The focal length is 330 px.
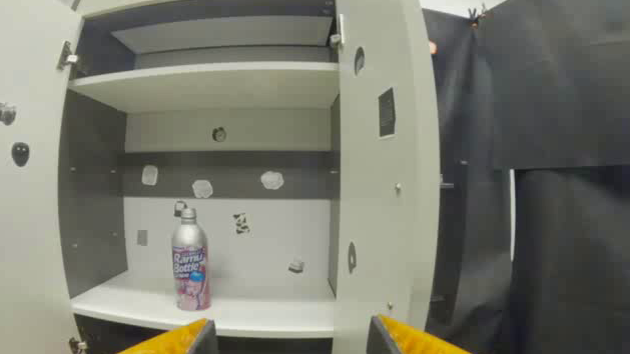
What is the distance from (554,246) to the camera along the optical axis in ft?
2.318

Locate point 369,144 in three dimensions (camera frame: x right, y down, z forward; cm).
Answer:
(5.4, -3.7, 31.6)

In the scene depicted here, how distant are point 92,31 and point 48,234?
0.450 meters

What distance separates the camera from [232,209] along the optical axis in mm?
683

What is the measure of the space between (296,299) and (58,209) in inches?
18.96

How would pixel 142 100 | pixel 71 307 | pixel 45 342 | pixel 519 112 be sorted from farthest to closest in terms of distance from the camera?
pixel 519 112
pixel 142 100
pixel 71 307
pixel 45 342

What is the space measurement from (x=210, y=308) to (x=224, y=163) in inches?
13.82

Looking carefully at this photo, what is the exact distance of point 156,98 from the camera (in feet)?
1.903

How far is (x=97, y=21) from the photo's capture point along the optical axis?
45.0 cm

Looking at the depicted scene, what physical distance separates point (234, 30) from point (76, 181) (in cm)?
48.0

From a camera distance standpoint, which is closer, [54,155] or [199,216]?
[54,155]

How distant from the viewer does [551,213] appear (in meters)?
0.737

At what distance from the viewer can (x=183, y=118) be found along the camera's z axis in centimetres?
68.0

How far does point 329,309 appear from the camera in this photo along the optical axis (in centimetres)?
53.0

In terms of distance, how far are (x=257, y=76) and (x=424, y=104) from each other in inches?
14.61

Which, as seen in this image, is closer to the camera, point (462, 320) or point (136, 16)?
point (136, 16)

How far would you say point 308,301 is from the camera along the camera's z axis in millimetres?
568

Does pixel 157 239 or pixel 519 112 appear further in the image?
pixel 519 112

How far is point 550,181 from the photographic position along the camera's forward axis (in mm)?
748

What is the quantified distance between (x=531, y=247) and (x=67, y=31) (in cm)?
130.1

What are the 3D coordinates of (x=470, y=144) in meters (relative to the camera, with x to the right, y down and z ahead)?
(0.535, -0.133, 1.010)

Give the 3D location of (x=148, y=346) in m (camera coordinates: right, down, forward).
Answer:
(-0.066, 0.078, 0.100)

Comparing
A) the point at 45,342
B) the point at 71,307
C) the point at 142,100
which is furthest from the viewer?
the point at 142,100
